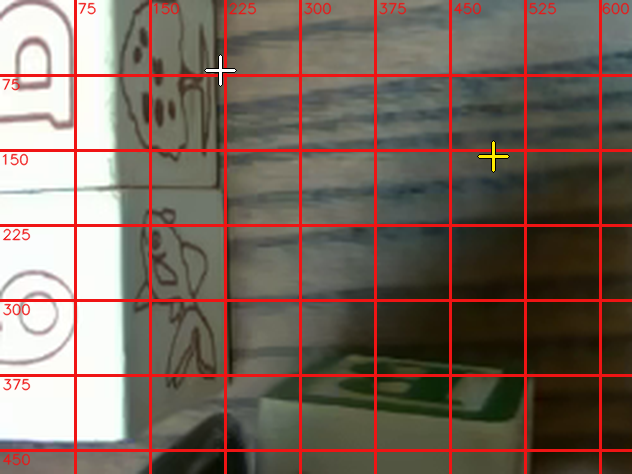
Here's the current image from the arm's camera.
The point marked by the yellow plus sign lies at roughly 11.7 cm from the camera.
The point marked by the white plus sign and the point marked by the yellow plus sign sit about 4.5 cm from each other.
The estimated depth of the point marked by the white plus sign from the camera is 13.1 cm.
